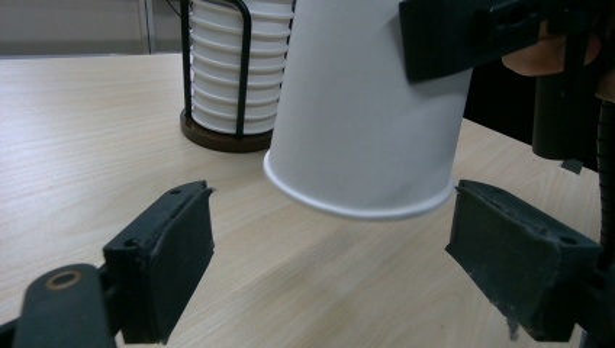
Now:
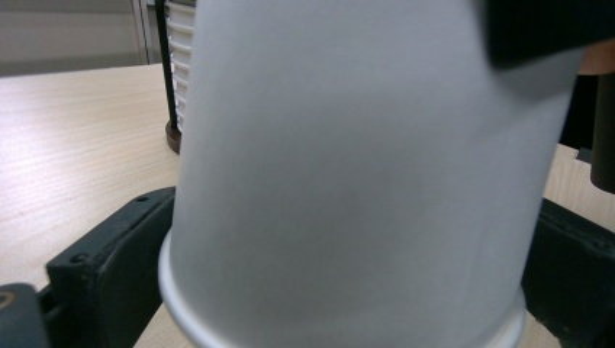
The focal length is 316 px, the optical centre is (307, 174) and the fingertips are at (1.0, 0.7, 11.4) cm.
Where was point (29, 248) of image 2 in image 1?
[61, 218]
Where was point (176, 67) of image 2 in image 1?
[195, 59]
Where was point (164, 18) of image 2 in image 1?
[188, 13]
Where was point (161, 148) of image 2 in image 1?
[176, 135]
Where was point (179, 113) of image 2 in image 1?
[194, 103]
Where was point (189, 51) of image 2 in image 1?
[212, 46]
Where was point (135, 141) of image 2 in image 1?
[150, 127]
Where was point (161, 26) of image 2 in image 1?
[184, 20]
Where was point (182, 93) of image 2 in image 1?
[200, 84]
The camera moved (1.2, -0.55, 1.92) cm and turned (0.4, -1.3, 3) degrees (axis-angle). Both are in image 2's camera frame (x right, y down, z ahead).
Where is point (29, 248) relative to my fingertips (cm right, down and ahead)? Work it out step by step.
In image 1: (61, 218)
Lens distortion: small
Without the rotation = (61, 218) rotated by (-0.4, 1.3, -3) degrees = (75, 232)
Parallax in x = 75 - 29 = 46 px
Pixels from centre = 75 - 307 = -232 px
Depth = (focal length × move right - pixels from centre × move ahead) / parallax = (316 × 1.2 - (-232) × 1.92) / 46 = (379.2 - (-445.44)) / 46 = 824.64 / 46 = 17.9 cm
Right of the camera ≈ -15.9 cm
Down from the camera ≈ 4.3 cm
From the fingertips = (right, down, depth) - fingertips = (-15.9, 4.3, 17.9) - (1.0, 0.7, 11.4) = (-16.9, 3.6, 6.5) cm
Would closing now pinch that exact spot? no
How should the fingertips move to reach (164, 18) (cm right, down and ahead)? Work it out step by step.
In image 1: (188, 13)
Lens distortion: small
Without the rotation = (188, 13) rotated by (-0.4, 1.3, -3) degrees = (188, 23)
Parallax in x = 188 - 164 = 24 px
Pixels from centre = 188 - 307 = -119 px
Depth = (focal length × move right - pixels from centre × move ahead) / parallax = (316 × 1.2 - (-119) × 1.92) / 24 = (379.2 - (-228.48)) / 24 = 607.68 / 24 = 25.3 cm
Right of the camera ≈ -11.6 cm
Down from the camera ≈ -12.7 cm
From the fingertips = (right, down, depth) - fingertips = (-11.6, -12.7, 25.3) - (1.0, 0.7, 11.4) = (-12.6, -13.4, 13.9) cm
Would closing now pinch that exact spot? no
